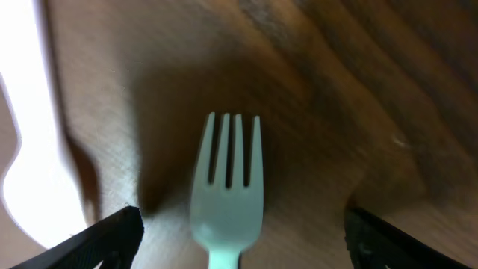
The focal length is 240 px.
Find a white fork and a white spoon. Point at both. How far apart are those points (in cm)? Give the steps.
White fork: at (226, 208), depth ~ 8.3 cm
White spoon: at (42, 197), depth ~ 8.8 cm
Gap in the image plane ~ 6.8 cm
Depth gap = 8.8 - 8.3 = 0.5 cm
Total distance = sqrt(gap in the image plane**2 + depth gap**2) = sqrt(6.8**2 + 0.5**2) = 6.8 cm
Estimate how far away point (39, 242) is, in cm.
9.8
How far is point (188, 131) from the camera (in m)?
0.086
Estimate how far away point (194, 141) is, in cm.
8.7
